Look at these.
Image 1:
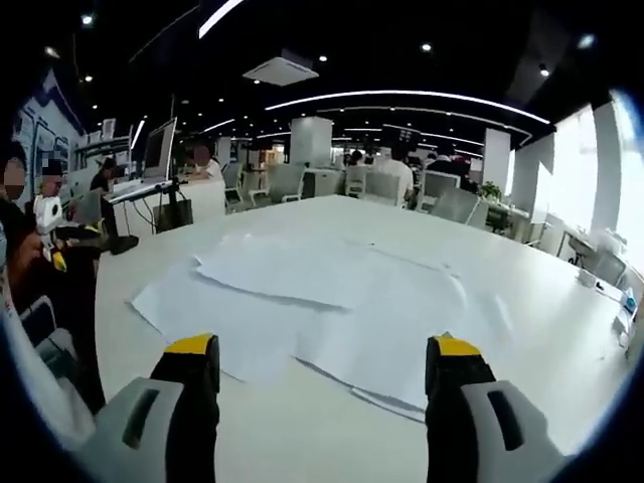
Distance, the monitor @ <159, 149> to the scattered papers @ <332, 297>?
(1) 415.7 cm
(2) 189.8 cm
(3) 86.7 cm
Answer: 3
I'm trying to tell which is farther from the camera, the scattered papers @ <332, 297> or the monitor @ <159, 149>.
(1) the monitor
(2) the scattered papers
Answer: 1
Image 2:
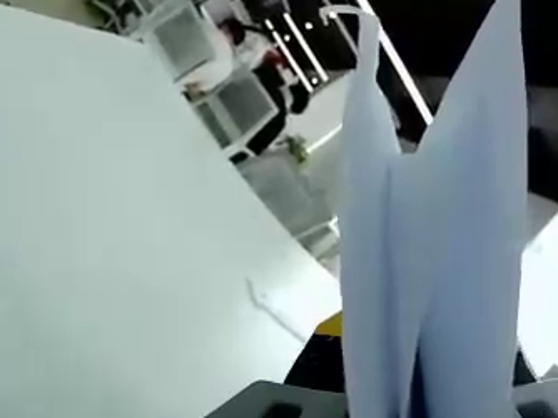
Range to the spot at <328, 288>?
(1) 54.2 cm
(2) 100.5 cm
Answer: 2
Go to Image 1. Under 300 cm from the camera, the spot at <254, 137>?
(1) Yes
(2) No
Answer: 2
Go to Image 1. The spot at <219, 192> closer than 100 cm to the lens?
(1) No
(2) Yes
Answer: 1
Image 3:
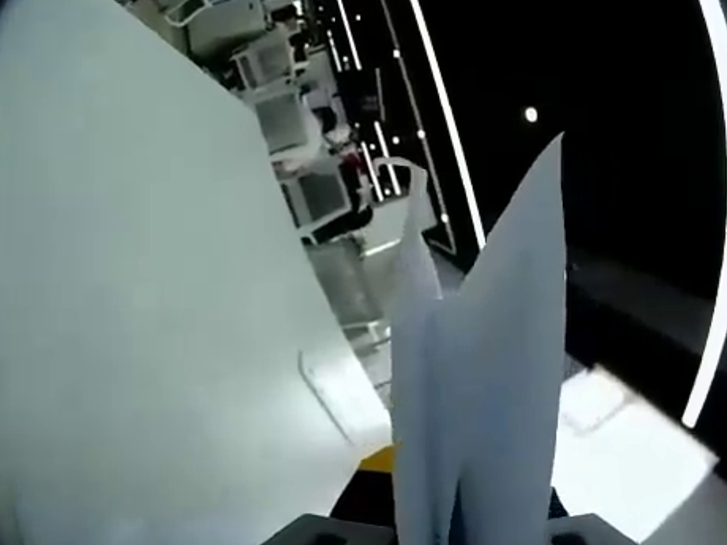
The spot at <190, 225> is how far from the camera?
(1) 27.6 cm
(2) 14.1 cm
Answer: 1
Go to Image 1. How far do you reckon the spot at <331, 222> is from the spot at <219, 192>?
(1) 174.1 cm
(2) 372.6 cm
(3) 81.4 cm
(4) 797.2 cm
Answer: 1
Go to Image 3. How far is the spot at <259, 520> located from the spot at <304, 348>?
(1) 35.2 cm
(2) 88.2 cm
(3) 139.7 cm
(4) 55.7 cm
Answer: 1
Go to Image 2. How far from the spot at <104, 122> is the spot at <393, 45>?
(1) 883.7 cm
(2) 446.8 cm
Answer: 2
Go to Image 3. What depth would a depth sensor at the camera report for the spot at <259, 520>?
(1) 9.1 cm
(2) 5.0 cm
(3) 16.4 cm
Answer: 3
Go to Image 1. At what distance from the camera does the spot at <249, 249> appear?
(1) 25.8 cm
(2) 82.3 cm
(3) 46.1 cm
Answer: 3
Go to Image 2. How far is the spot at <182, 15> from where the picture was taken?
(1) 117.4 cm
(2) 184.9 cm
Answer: 2
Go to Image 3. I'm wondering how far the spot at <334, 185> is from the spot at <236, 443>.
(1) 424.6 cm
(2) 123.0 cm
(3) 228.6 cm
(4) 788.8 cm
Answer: 3
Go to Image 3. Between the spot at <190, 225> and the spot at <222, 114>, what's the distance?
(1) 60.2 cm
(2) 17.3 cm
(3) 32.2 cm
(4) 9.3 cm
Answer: 3
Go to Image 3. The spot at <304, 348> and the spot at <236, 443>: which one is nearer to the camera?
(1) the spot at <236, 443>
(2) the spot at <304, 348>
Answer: 1
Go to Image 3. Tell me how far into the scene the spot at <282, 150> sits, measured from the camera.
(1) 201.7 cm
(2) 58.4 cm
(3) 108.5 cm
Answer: 1
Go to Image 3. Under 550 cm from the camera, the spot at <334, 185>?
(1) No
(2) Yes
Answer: 2
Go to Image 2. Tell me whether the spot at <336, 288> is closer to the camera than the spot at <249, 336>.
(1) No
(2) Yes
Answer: 1
